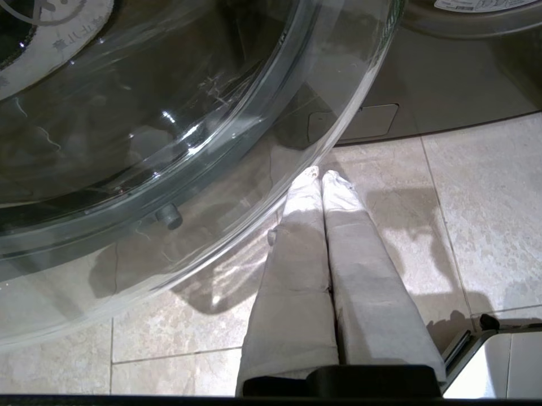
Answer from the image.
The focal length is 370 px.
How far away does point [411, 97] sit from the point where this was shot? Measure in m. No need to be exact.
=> 0.65
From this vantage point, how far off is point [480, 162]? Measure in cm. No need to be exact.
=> 76
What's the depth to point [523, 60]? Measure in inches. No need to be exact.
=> 24
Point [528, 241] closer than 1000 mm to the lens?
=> Yep
